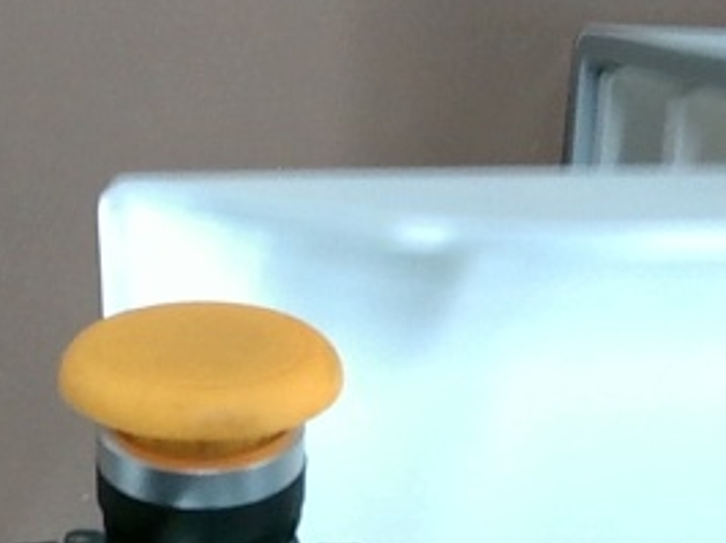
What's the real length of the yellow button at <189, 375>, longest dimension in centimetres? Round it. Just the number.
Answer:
4
